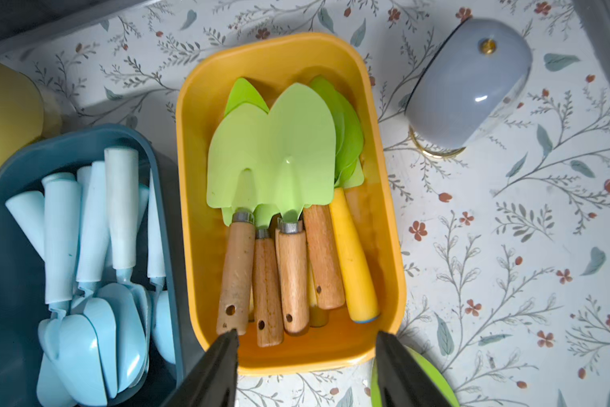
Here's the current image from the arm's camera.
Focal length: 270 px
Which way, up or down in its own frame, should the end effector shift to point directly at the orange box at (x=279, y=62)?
Move the gripper up.
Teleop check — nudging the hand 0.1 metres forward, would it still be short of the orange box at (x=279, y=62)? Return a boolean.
true
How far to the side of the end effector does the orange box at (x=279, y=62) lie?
Best guess: 30 millimetres left.
